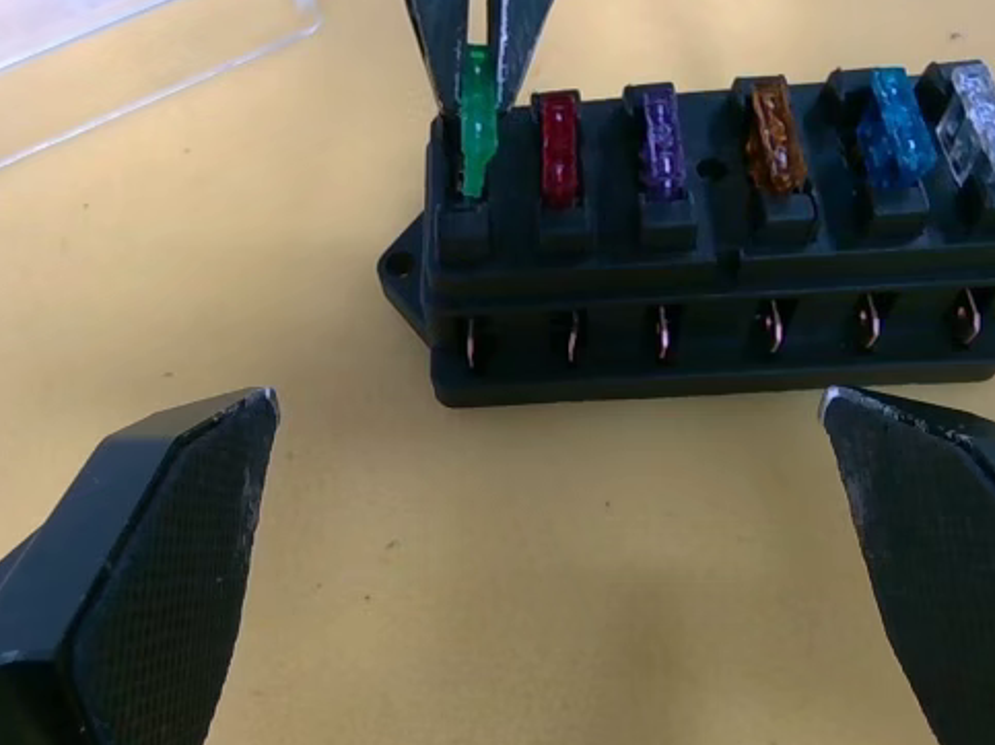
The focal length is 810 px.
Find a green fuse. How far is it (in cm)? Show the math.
Pixel: (474, 136)
Edges: (478, 44), (478, 196)
Apparent span = 196 - 44 = 152 px
True span: about 2.2 cm
Depth = focal length * true span / apparent span = 810 * 2.2 / 152 = 11.7 cm
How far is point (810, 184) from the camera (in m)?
0.126
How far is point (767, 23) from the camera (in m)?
0.176
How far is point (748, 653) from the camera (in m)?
0.114
